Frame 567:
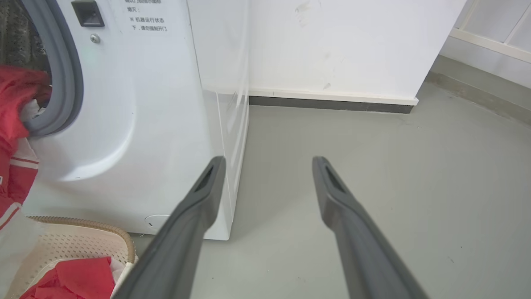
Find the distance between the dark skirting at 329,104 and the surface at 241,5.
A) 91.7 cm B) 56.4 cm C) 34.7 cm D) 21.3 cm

B) 56.4 cm

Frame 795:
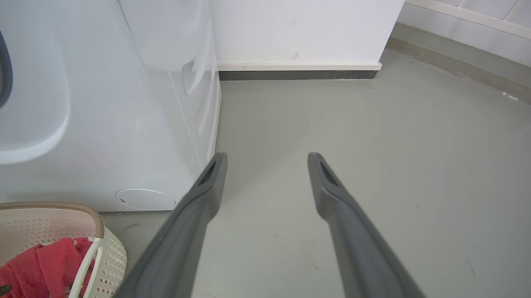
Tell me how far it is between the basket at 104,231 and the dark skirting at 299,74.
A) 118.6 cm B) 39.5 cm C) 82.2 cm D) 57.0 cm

C) 82.2 cm

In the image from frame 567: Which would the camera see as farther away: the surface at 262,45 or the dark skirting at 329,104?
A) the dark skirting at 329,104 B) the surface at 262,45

A) the dark skirting at 329,104

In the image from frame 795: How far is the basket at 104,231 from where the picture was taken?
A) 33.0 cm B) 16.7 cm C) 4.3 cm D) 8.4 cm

A) 33.0 cm

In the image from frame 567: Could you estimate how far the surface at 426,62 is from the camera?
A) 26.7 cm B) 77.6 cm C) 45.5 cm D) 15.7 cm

B) 77.6 cm

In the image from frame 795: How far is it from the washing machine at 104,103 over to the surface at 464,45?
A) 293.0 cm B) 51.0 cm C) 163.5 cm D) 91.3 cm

C) 163.5 cm

